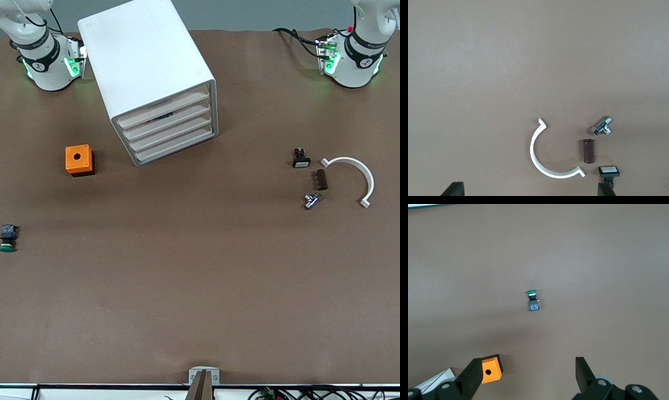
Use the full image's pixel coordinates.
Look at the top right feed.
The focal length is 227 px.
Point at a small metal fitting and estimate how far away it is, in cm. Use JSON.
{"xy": [603, 126], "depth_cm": 59.8}
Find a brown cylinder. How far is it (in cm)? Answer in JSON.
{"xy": [590, 151], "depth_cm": 60.7}
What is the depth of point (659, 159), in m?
0.629
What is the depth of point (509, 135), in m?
0.623
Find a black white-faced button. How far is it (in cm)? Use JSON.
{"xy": [608, 171], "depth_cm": 61.3}
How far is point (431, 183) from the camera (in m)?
0.647
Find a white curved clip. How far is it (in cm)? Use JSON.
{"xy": [542, 168], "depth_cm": 62.0}
